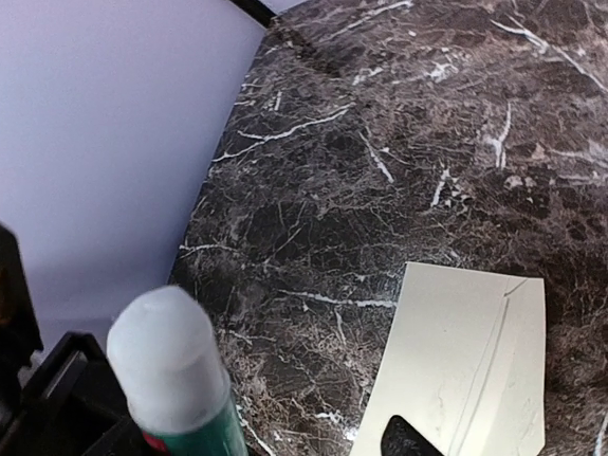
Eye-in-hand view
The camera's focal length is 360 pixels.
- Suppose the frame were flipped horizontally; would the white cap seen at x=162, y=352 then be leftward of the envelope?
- no
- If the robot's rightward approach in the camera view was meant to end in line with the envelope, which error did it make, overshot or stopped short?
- stopped short
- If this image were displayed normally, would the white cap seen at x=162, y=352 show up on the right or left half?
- left
